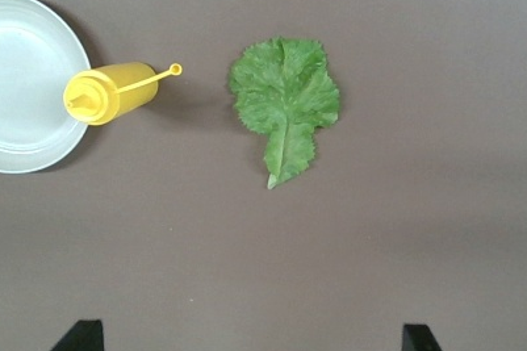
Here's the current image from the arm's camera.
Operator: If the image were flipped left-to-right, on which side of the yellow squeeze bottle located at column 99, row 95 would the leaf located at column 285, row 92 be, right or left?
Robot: Left.
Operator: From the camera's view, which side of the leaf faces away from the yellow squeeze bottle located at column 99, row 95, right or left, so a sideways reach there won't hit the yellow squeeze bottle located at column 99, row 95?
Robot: Right.
